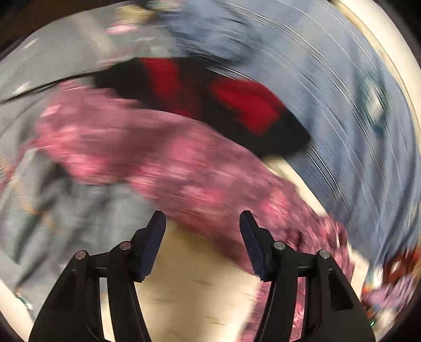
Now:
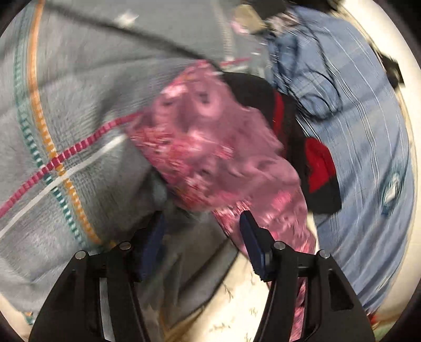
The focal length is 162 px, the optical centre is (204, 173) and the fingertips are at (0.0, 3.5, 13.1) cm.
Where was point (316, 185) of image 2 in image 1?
[259, 125]
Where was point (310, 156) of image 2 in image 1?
[230, 99]
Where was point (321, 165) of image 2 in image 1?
[258, 102]
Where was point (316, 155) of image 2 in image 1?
[243, 94]
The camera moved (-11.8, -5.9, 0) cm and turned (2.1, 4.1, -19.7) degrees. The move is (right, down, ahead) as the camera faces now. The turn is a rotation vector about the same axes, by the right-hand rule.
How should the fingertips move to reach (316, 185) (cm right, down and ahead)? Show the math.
Same point in image 1: (259, 125)
Lens distortion: too large to triangulate
Depth ≈ 25.0 cm
Right of the camera ≈ 21.2 cm
Down from the camera ≈ 2.3 cm
Offset = (right, down, depth) - fingertips = (21.2, 2.3, 25.0) - (0.0, 3.5, 13.1) = (21.2, -1.2, 11.9) cm
Is that point where the fingertips would close? no
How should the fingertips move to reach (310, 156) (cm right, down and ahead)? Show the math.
Same point in image 1: (230, 99)
Lens distortion: too large to triangulate
Depth ≈ 24.2 cm
Right of the camera ≈ 18.9 cm
Down from the camera ≈ -2.9 cm
Offset = (right, down, depth) - fingertips = (18.9, -2.9, 24.2) - (0.0, 3.5, 13.1) = (18.9, -6.4, 11.1) cm
Is that point where the fingertips would close? no
